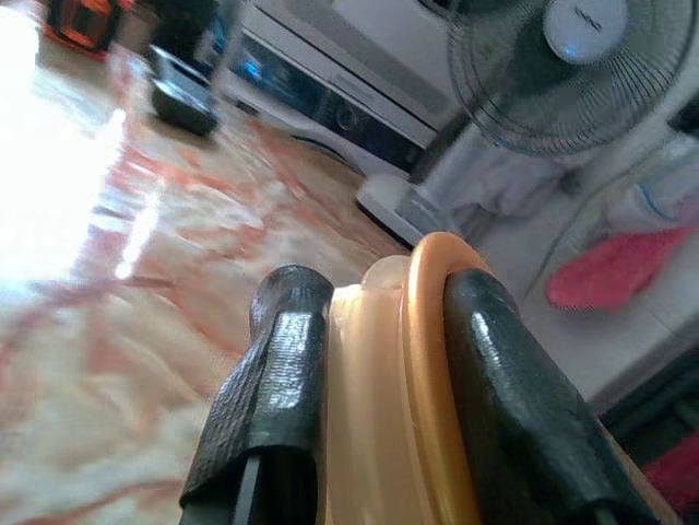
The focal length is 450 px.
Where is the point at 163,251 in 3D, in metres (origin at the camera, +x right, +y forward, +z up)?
(-0.154, 0.349, 0.011)

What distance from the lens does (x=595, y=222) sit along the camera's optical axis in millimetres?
842

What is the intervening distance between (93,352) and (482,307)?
0.800 feet

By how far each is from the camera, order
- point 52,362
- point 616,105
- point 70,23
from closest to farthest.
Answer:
1. point 52,362
2. point 70,23
3. point 616,105

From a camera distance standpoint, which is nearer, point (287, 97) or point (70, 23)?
point (70, 23)

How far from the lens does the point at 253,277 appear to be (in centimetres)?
39.8

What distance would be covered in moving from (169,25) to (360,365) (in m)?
1.018

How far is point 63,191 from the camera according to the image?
331 millimetres

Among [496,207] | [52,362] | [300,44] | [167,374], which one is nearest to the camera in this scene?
[52,362]

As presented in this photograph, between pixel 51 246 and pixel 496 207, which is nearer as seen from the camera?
pixel 51 246

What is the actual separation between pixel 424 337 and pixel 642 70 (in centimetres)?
71.4

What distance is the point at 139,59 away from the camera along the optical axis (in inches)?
25.62

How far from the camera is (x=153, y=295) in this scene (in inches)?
12.07

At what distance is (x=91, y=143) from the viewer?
1.323ft

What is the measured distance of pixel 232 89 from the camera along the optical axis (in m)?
0.877

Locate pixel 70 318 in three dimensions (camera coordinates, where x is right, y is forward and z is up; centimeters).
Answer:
(-16.6, 25.2, -3.1)

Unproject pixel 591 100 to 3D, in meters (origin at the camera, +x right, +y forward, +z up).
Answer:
(0.345, 0.641, 0.242)

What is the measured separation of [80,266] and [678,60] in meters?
0.737

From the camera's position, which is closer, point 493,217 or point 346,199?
point 346,199

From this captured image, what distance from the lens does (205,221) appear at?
418 millimetres

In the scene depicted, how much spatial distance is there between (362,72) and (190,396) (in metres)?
0.863

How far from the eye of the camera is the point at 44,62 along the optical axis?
18.64 inches

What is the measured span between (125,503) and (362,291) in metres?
0.184
